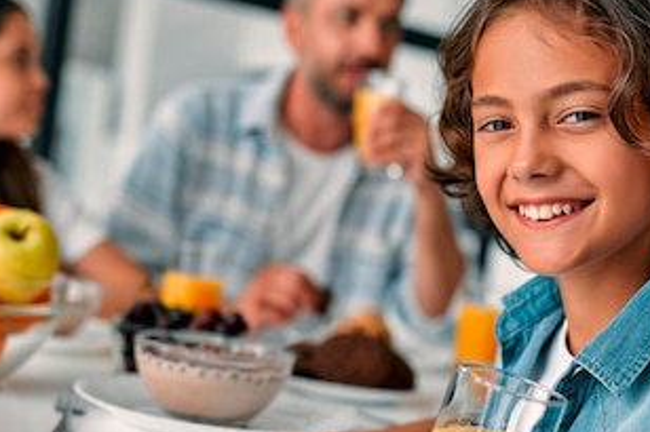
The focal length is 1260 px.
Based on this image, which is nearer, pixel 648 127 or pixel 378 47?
pixel 648 127

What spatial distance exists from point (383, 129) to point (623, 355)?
1.18m

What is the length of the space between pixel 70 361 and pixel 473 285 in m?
1.14

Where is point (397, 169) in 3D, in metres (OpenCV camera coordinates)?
(0.13, -0.08, 2.25)

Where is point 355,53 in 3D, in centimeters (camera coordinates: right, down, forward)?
(7, -35, 271)

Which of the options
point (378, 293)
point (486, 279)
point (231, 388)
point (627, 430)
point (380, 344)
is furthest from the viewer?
point (486, 279)

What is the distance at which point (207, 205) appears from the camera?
107 inches

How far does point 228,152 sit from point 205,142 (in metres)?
0.05

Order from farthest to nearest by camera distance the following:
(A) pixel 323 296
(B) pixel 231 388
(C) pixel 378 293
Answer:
1. (C) pixel 378 293
2. (A) pixel 323 296
3. (B) pixel 231 388

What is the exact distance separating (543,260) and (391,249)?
1.62 m

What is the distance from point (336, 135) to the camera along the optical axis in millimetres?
2811

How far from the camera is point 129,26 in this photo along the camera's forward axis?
7041mm

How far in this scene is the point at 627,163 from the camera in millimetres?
1073

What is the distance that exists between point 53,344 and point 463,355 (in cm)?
58

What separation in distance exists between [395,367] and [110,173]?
4924 millimetres

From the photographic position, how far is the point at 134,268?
7.63ft

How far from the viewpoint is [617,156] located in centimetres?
107

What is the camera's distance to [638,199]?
109 centimetres

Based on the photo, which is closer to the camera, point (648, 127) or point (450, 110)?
point (648, 127)

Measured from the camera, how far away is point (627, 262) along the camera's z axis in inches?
44.5

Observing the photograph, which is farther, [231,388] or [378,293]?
[378,293]

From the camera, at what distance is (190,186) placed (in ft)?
8.95

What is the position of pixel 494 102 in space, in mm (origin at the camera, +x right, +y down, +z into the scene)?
(151, -101, 1118)
